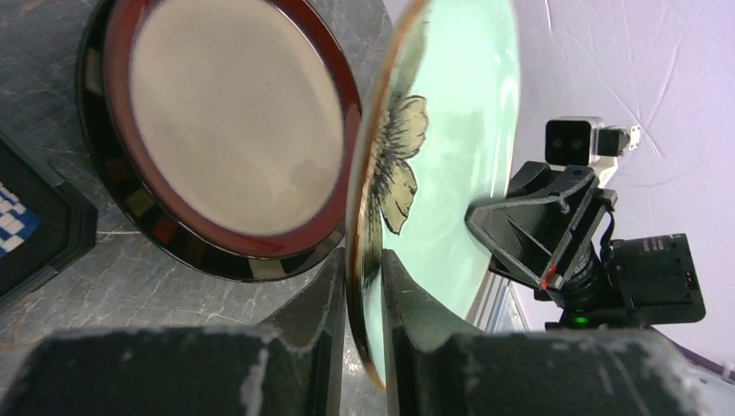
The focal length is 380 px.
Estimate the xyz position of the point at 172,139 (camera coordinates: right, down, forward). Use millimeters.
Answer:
(-115, -40, 213)

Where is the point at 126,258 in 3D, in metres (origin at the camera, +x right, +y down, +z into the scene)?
(-0.143, 0.029, 0.214)

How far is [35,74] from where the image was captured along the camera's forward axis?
189 millimetres

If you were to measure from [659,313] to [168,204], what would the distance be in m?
0.378

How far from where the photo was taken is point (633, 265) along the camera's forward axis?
0.309 m

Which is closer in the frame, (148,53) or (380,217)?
(380,217)

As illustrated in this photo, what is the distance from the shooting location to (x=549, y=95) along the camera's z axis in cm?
47.6

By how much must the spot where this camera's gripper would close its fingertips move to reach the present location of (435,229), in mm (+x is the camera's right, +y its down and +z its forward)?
(36, -8, 58)

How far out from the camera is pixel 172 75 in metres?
0.215

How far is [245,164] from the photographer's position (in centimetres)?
25.2

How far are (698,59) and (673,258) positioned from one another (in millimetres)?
240

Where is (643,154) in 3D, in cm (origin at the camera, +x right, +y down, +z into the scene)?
(34.1, -6.9, 46.8)

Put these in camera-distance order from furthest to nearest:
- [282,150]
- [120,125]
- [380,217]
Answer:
[282,150], [120,125], [380,217]

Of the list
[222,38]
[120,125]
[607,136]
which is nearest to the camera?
[120,125]

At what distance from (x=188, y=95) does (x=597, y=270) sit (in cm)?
34.6

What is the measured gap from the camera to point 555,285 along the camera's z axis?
0.272 meters

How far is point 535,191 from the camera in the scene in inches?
11.86

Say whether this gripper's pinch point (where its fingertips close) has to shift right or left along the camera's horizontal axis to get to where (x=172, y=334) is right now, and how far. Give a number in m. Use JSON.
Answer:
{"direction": "left", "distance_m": 0.016}

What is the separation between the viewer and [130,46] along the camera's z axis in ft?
0.642

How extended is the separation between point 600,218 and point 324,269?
25.6 centimetres

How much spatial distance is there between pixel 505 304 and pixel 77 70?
0.670 m

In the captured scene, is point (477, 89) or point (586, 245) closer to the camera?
point (477, 89)

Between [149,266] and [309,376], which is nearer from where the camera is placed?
[309,376]

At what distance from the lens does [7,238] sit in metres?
0.127

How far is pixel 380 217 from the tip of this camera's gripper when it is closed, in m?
0.020

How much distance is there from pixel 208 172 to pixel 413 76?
148mm

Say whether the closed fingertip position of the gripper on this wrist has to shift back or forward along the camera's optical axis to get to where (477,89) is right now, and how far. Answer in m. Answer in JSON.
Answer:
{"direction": "forward", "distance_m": 0.061}
